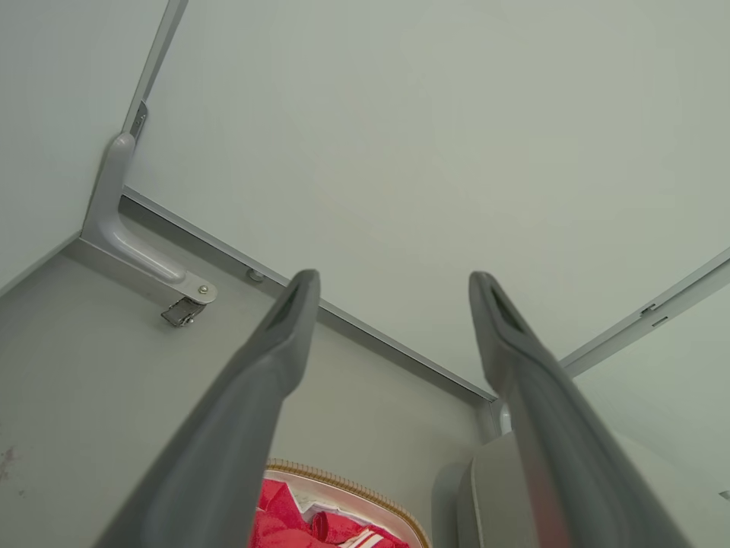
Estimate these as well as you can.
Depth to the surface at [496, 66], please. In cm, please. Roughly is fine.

Depth: 49cm.

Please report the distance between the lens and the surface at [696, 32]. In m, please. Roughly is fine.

It's 0.44m away.

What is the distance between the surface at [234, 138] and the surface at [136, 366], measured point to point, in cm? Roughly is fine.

Best guess: 37cm.

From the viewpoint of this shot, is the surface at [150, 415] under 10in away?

No

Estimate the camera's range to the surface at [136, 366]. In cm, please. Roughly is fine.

Estimated at 55cm.

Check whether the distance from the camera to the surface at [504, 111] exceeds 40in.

No

